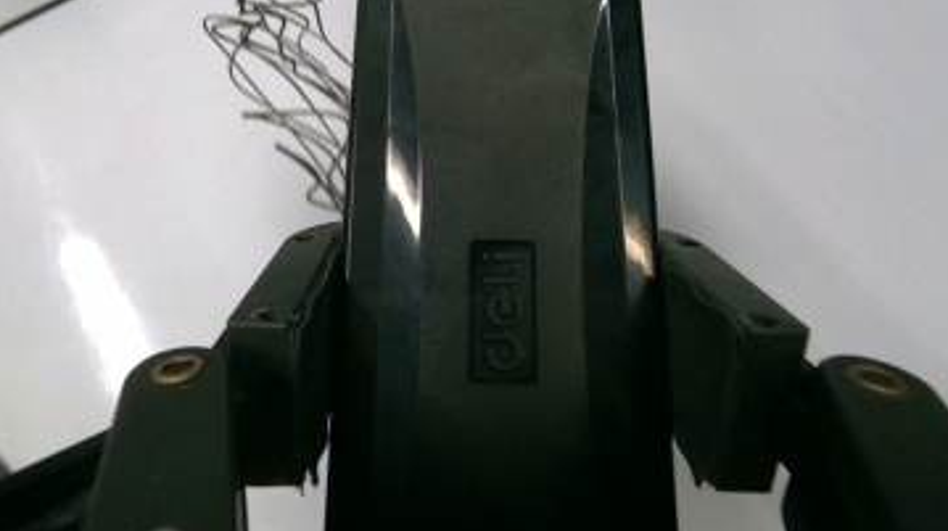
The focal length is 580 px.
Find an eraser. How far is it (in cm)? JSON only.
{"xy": [500, 233], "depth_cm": 7.7}
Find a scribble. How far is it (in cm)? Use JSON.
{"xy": [291, 75], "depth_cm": 18.4}
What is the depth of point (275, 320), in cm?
6.2
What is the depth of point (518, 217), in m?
0.077
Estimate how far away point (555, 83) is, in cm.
8.3
